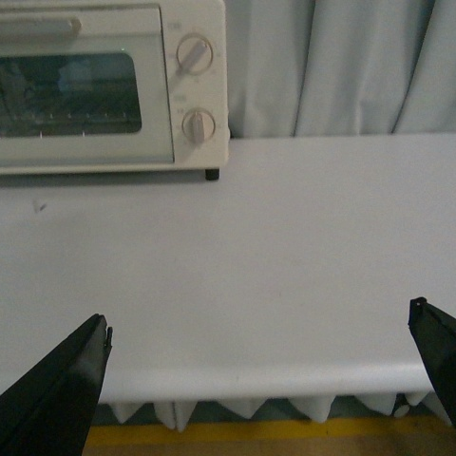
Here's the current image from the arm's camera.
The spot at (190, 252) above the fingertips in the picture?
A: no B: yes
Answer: B
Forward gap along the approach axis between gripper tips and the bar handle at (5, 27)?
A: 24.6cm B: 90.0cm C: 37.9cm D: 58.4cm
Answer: C
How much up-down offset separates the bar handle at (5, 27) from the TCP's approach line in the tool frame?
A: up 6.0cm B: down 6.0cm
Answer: A
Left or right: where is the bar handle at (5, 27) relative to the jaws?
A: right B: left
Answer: B
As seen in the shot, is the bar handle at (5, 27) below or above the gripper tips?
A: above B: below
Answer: A
